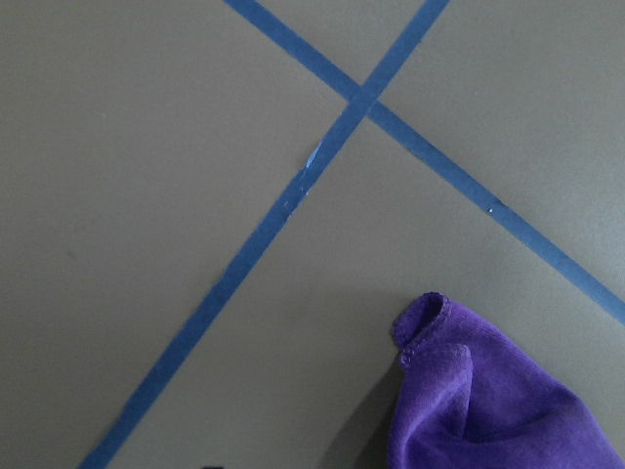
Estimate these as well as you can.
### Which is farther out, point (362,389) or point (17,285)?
Measured from the camera, the farther of point (362,389) and point (17,285) is point (362,389).

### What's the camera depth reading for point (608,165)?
Point (608,165) is at a depth of 25.0 centimeters.

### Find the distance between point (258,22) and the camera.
The estimated depth of point (258,22) from the camera is 21.2 centimeters.

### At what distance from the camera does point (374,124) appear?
The photo places point (374,124) at a depth of 22.4 centimeters.

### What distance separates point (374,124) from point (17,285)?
Straight-line distance, point (374,124) to point (17,285): 17.7 centimeters.

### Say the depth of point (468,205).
The z-distance from the camera to point (468,205) is 23.4 centimeters.

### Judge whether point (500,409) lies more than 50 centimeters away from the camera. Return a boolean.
False

